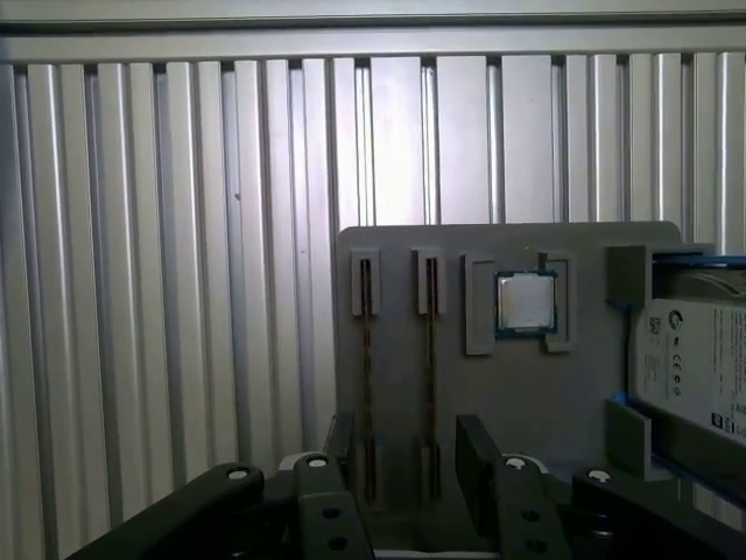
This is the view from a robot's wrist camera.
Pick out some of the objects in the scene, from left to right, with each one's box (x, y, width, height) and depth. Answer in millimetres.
1. gray plastic holder: [336, 223, 346, 327], 274 mm
2. computer processor chip: [495, 271, 62, 67], 260 mm

